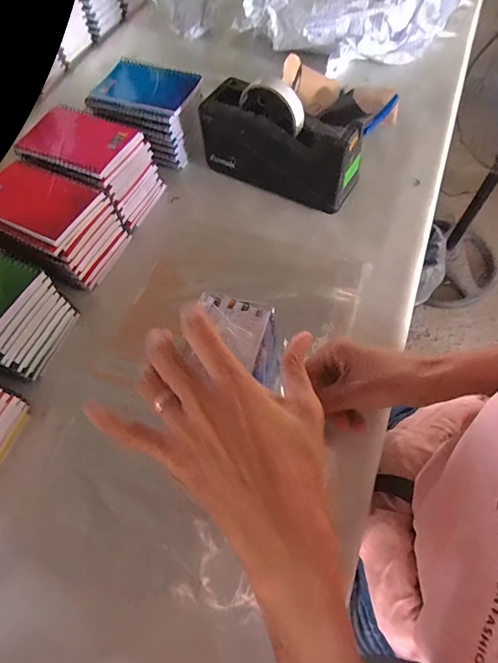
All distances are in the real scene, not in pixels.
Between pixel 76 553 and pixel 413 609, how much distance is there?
0.29 metres

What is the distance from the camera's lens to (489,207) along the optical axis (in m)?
1.41

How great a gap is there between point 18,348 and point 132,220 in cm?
21.1

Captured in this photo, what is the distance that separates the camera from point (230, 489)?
20.6 centimetres

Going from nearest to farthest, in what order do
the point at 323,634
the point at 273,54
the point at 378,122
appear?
the point at 323,634 → the point at 378,122 → the point at 273,54

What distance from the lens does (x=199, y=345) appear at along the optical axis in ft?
0.75

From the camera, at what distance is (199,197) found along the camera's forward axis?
20.68 inches

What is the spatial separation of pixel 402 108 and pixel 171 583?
67.1 centimetres

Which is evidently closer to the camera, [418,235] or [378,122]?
[418,235]

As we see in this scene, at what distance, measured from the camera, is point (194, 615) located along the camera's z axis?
0.30m

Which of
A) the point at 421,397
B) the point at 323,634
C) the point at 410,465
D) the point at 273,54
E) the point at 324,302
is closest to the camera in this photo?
the point at 323,634

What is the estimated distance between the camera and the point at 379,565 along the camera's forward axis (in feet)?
1.21

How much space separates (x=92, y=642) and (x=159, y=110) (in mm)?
544

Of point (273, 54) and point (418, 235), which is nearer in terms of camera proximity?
point (418, 235)

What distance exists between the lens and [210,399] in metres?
0.22

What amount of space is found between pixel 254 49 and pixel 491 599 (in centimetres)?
78.7

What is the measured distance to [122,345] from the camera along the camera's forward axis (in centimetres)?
41.3

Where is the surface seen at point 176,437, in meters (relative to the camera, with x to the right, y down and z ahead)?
(-0.042, 0.061, 0.223)

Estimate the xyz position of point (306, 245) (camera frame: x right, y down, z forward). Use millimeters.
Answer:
(71, -106, 474)

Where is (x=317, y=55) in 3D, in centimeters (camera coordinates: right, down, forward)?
(11.4, -45.8, 63.8)

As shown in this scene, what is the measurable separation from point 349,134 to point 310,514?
405 mm

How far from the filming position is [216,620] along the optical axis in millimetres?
296

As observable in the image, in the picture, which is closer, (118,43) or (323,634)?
(323,634)
